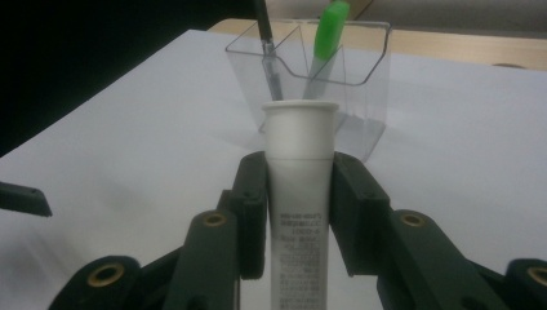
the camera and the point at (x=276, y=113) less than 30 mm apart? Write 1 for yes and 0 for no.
0
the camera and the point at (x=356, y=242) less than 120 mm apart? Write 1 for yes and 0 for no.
1
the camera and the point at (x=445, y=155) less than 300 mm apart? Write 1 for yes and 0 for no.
1
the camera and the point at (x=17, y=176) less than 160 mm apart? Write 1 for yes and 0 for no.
0
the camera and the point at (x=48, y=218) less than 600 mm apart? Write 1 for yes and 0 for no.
1
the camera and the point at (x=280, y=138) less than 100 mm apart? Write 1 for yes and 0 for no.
1
